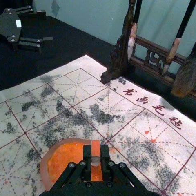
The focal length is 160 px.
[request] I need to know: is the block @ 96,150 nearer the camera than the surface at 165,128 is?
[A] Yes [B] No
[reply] A
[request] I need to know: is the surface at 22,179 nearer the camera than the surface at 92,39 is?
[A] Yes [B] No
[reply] A
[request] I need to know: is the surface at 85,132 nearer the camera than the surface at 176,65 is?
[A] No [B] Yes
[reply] B
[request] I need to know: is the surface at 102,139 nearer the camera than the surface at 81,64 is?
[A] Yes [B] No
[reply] A
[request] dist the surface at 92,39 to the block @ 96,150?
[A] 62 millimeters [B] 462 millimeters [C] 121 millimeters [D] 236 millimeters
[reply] B
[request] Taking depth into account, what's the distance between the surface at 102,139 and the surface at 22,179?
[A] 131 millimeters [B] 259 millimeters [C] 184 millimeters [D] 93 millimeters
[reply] A
